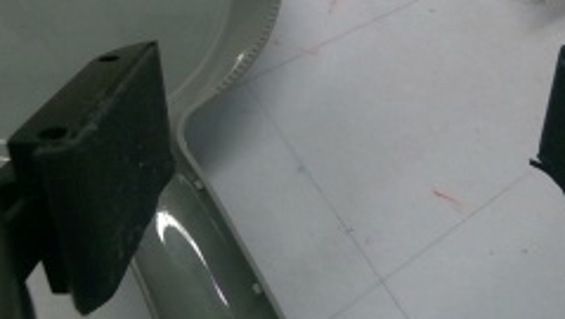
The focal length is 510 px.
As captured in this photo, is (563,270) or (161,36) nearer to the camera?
(563,270)

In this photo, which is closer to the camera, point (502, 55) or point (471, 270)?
point (471, 270)

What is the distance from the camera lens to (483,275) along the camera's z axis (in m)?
0.18

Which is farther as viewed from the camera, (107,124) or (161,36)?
(161,36)

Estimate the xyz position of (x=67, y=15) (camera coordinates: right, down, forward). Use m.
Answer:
(-0.085, -0.058, 0.208)

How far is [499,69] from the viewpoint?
8.50 inches

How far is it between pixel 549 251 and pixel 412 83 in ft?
0.27

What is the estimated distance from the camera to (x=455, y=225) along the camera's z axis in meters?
0.19

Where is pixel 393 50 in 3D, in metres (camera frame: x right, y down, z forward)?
(0.048, -0.047, 0.215)

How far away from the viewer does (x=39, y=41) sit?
0.20 metres

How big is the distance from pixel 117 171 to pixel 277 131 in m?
0.12

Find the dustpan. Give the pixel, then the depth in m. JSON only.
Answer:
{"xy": [39, 41], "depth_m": 0.202}

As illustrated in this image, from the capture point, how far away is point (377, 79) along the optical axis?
0.21m

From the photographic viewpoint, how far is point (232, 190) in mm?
185

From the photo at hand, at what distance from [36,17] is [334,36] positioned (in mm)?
119

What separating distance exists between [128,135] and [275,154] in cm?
10.7

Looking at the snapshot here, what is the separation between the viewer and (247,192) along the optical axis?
18.5 centimetres

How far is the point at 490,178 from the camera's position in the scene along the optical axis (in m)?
0.20
